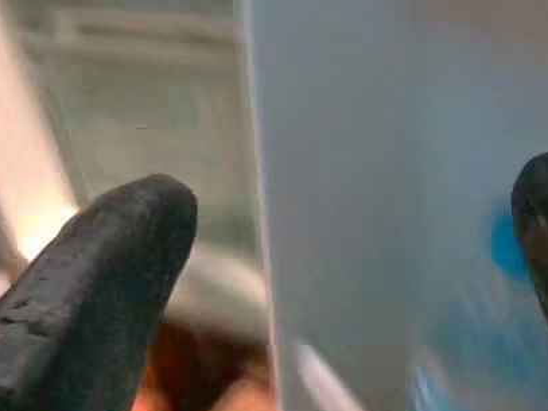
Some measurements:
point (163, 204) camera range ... 91 millimetres
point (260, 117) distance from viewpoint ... 216 millimetres
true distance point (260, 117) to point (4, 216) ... 487 millimetres
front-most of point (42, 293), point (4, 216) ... point (42, 293)
